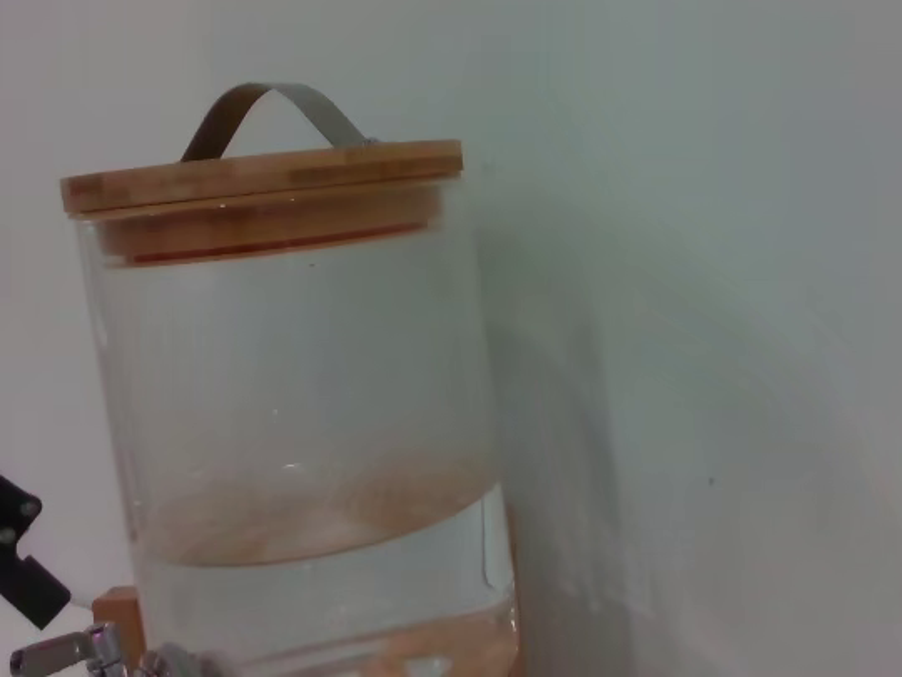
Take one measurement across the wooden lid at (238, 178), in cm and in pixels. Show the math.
True size ≈ 14.3 cm
Endpoints: (63, 197), (461, 154)
Apparent size = sqrt((461 - 63)^2 + (197 - 154)^2) = 400 px
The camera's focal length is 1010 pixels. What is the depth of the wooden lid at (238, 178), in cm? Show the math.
Distance = focal length * true size / apparent size = 1010 * 14.3 / 400 = 36.1 cm
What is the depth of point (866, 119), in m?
0.381
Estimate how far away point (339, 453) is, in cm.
37.3
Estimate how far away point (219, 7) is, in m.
0.594
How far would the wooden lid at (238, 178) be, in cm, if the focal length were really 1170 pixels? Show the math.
Distance = focal length * true size / apparent size = 1170 * 14.3 / 400 = 41.8 cm
